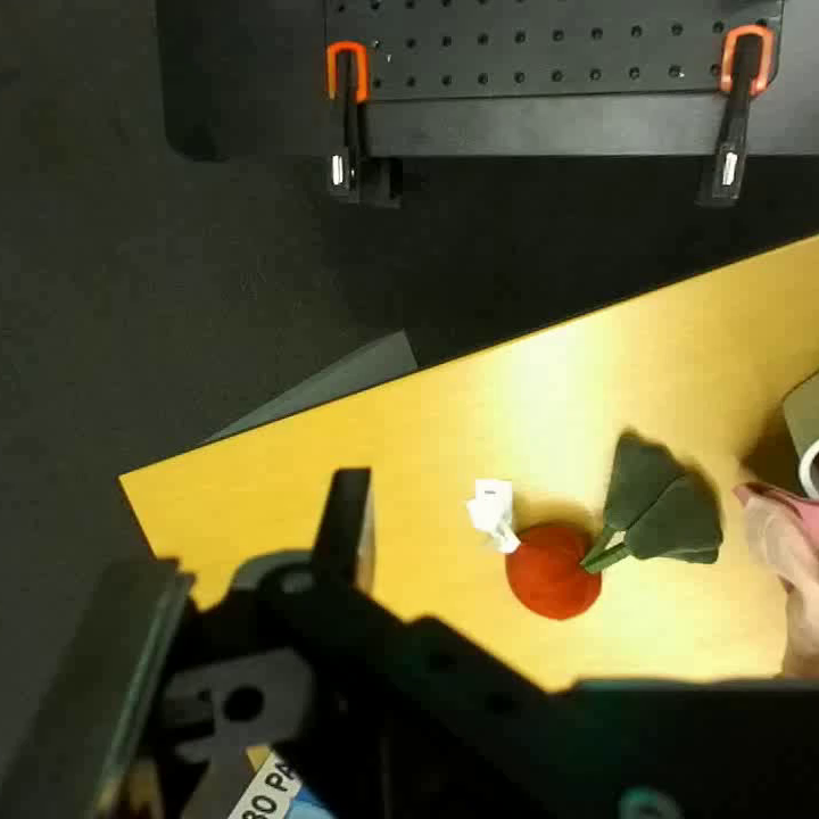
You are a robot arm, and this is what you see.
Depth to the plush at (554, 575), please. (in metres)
0.720 m
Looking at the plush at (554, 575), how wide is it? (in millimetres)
66 mm
